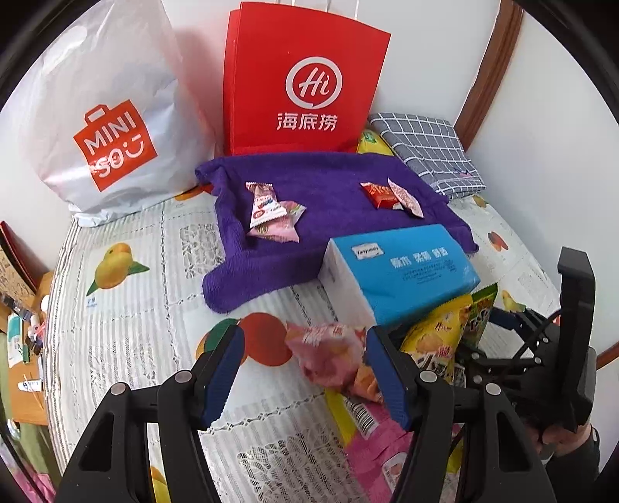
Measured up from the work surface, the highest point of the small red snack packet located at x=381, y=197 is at 26 millimeters.
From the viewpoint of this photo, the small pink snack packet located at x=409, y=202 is 316 millimeters away.
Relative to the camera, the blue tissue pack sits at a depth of 181 millimeters.
